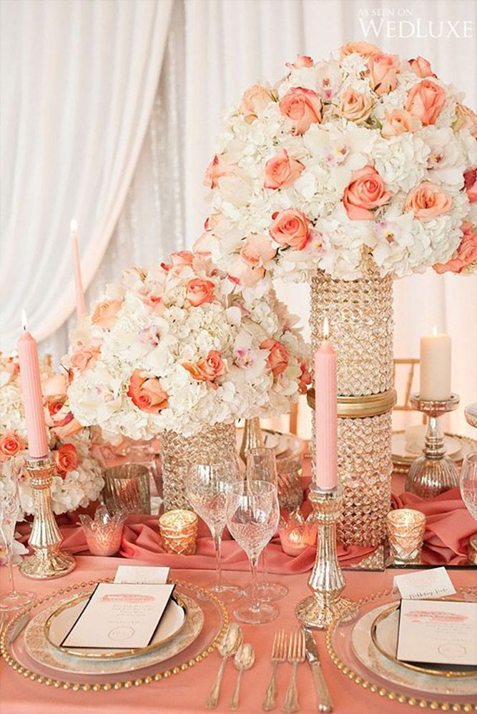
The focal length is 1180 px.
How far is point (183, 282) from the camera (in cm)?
192.7
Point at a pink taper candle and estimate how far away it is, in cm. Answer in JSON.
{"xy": [326, 415], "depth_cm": 169.8}
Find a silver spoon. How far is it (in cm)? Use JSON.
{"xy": [224, 653], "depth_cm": 166.4}
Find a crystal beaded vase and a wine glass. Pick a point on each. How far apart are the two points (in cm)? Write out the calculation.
Crystal beaded vase: pixel (360, 395), depth ≈ 191.0 cm
Wine glass: pixel (264, 473), depth ≈ 190.7 cm
Difference across the image ≈ 19.9 cm
Depth difference = 191.0 - 190.7 = 0.3 cm
Total distance = √(difference across the image² + depth difference²) = √(19.9² + 0.3²) = 19.9 cm
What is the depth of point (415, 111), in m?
1.742
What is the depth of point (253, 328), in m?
1.959
